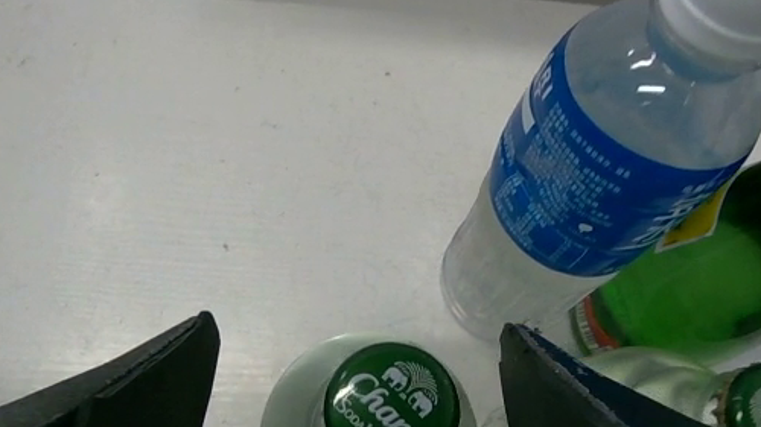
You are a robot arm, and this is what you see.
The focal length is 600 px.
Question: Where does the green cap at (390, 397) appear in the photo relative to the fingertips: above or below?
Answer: Below.

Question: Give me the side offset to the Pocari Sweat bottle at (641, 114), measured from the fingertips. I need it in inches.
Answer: 2.8 inches right.

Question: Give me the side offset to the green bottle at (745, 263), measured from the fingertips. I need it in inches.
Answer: 5.0 inches right.

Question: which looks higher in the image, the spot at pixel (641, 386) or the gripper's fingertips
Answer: The gripper's fingertips.

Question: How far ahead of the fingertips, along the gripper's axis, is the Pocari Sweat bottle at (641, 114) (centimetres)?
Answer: 4.4 centimetres.

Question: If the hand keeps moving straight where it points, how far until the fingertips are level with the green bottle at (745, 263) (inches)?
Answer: 1.8 inches.

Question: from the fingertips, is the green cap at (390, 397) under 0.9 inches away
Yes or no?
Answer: No.

